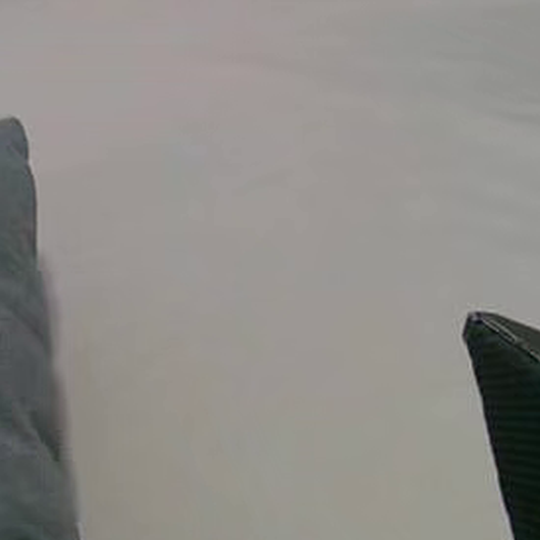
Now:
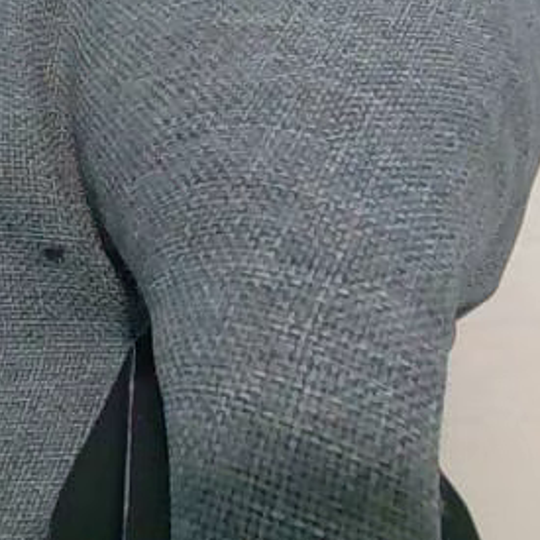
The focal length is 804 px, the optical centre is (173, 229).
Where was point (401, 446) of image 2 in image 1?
moved
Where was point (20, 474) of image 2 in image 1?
out of view
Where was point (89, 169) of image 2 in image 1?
out of view
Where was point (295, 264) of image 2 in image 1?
out of view
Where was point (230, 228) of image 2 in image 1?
out of view
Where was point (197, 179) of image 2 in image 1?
out of view
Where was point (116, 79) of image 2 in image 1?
out of view
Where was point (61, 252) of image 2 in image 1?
out of view
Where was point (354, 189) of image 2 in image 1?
out of view
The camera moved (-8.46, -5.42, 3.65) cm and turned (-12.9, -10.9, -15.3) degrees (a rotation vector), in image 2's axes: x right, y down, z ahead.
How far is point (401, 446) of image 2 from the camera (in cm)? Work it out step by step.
In image 1: it moved, so can't triangulate
Depth ≈ 6.5 cm
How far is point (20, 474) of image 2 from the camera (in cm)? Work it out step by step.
In image 1: out of view, so can't triangulate
Depth ≈ 9.8 cm
